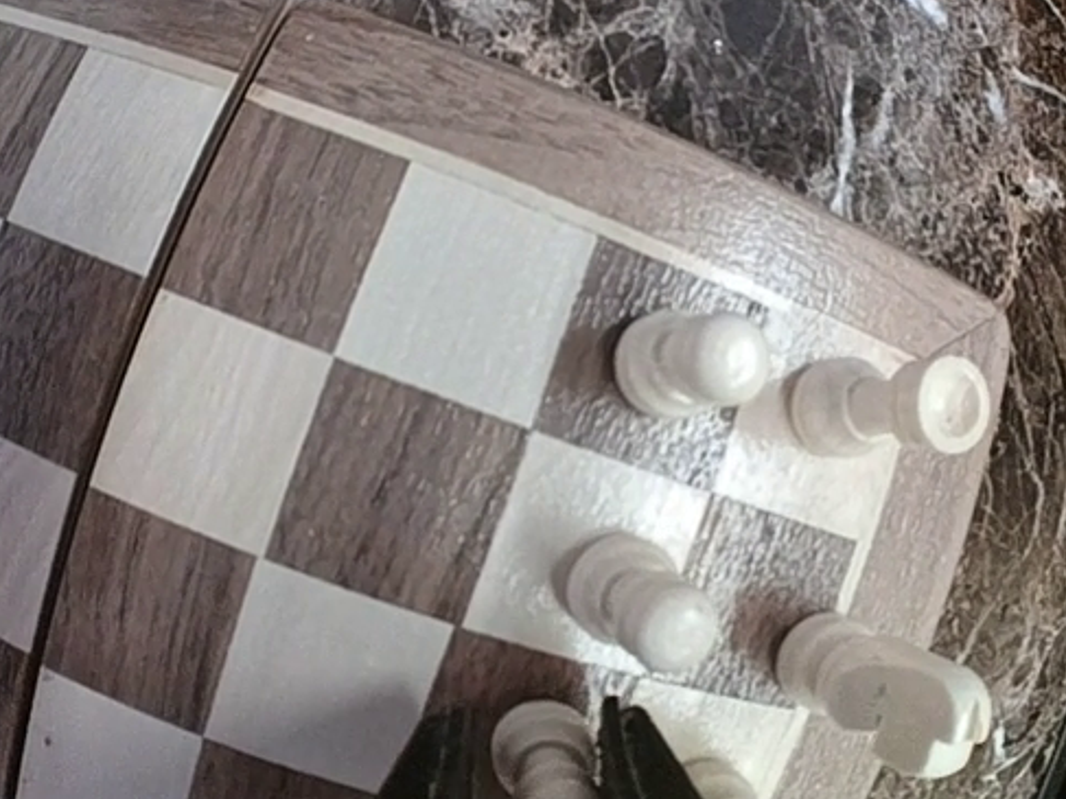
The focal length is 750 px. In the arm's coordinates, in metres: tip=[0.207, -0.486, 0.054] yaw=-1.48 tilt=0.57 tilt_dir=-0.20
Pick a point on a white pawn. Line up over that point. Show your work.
White pawn: at (543, 745)
Where the gripper would land: (535, 740)
Error right in the image ≈ 0.001 m
Error up in the image ≈ 0.000 m
Image right, in the arm's axes = (cos(yaw), sin(yaw)) = (cos(-1.48), sin(-1.48)) = (0.091, -0.996)
Image up, in the arm's axes = (-sin(yaw), cos(yaw)) = (0.996, 0.091)
Move = error right × image right + error up × image up = 0.001 × (0.091, -0.996) + 0.000 × (0.996, 0.091) = (0.000, -0.001) m
New position = tip + move = (0.207, -0.486) + (0.000, -0.001) = (0.207, -0.487) m
Distance to move = √(0.000² + (-0.001)²) = 0.001 m
Already lined up (within 0.02 m)? 0.001 < 0.02, so yes
